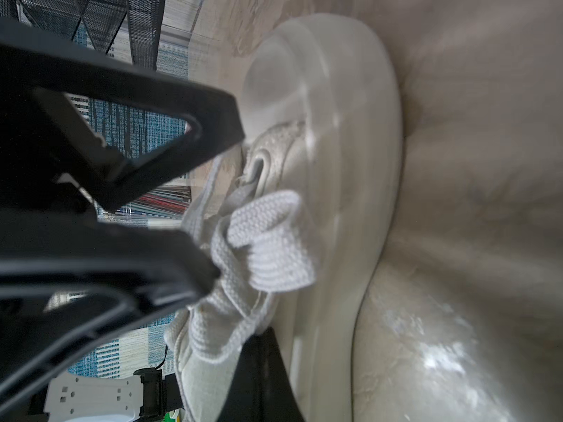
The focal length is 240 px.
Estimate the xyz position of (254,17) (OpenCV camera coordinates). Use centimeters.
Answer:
(-2.7, -17.9, 23.2)

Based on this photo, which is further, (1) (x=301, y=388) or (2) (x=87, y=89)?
(1) (x=301, y=388)

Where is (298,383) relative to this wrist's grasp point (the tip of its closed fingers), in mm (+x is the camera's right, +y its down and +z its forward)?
(17, 21, 10)

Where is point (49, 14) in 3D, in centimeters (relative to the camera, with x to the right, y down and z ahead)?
(-50.3, -39.9, 46.4)

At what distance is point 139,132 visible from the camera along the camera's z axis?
645mm

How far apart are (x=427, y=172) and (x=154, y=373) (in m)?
0.609

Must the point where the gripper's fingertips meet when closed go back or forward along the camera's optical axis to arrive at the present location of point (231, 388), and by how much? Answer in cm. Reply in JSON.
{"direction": "back", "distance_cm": 2.9}

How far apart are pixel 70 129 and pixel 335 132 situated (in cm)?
9.3

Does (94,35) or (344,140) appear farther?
(94,35)

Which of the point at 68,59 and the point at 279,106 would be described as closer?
the point at 68,59

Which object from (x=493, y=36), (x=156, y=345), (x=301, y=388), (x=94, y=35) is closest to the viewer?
(x=493, y=36)

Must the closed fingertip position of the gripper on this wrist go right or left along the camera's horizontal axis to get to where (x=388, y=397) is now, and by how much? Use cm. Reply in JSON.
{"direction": "right", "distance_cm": 5.8}

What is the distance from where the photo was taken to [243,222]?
0.077 m

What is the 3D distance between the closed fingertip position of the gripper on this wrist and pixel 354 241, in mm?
55

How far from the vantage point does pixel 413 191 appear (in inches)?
3.97

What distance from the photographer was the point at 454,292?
3.54 inches

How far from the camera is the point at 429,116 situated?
94 millimetres

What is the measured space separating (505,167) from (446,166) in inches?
0.62

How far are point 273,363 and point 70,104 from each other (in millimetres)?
106

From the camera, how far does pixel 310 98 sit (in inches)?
3.41

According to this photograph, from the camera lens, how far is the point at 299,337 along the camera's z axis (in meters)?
0.101

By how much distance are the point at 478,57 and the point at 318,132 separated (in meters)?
0.053

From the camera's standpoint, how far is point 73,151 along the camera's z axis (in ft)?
0.255

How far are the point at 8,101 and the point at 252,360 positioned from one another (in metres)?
0.105

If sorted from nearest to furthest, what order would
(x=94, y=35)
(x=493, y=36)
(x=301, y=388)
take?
1. (x=493, y=36)
2. (x=301, y=388)
3. (x=94, y=35)

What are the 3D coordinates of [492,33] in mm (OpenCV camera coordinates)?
(64, -51, 79)

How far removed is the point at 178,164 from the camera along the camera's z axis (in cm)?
8.3
